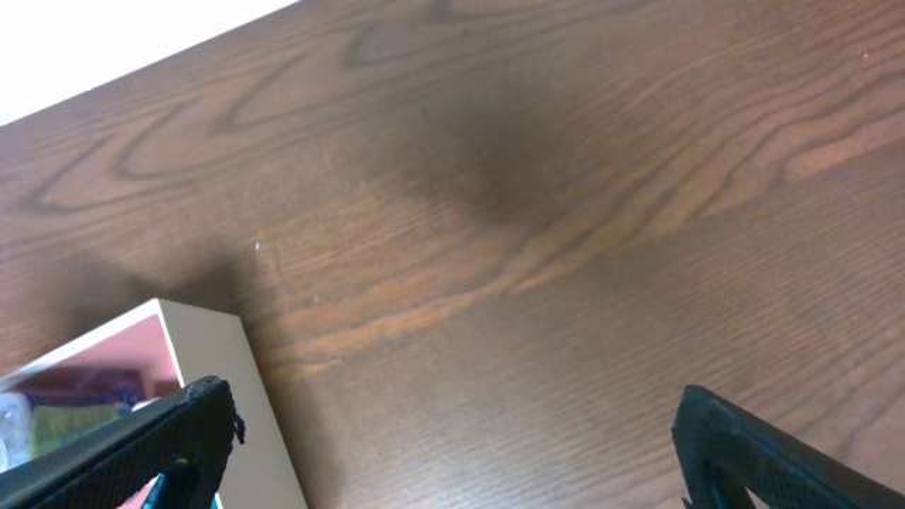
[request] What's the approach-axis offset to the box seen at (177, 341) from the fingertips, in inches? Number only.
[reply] 6.3
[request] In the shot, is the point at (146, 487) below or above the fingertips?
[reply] below
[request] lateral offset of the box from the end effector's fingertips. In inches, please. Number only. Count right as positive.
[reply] -6.6
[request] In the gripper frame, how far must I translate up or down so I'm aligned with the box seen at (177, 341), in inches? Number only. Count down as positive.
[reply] 3.8
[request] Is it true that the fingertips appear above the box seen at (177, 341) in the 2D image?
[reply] no
